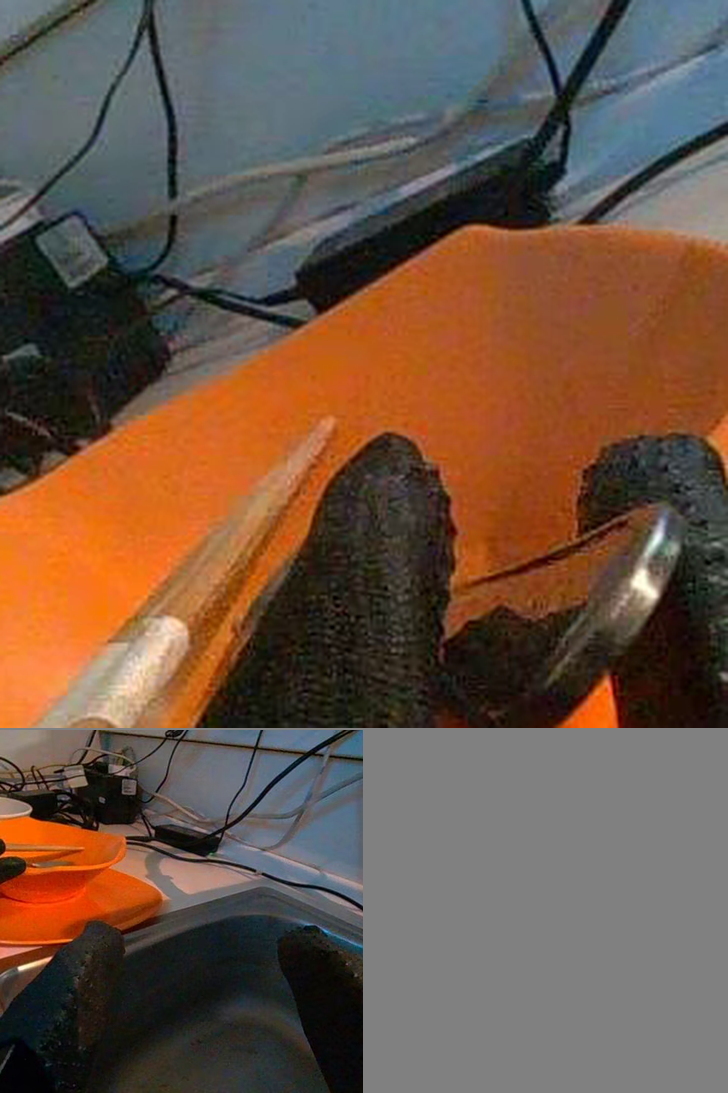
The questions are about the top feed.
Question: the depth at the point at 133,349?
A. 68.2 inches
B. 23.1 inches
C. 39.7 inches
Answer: B.

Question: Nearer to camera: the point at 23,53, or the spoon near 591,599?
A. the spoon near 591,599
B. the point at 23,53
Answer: A.

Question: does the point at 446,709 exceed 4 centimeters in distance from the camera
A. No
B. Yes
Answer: B.

